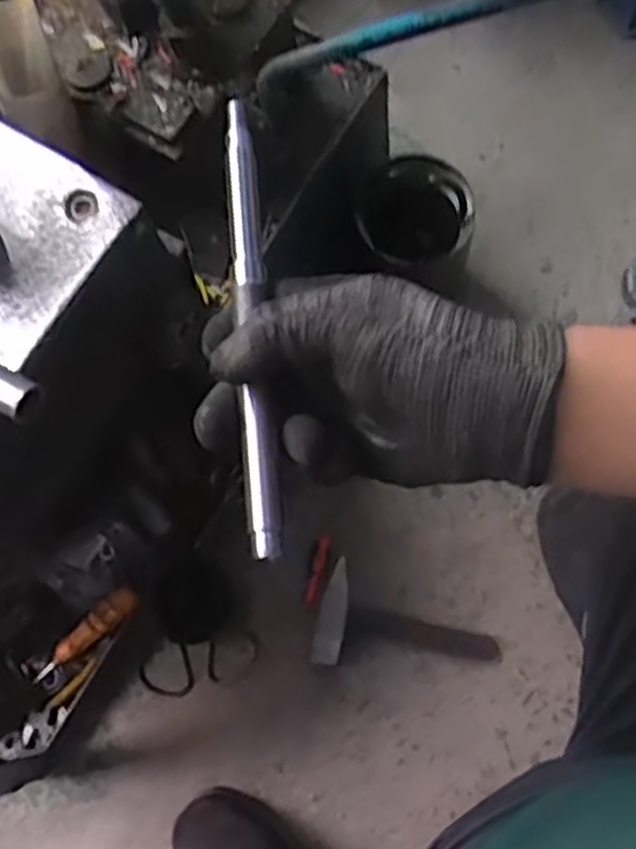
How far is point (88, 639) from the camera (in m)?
0.819
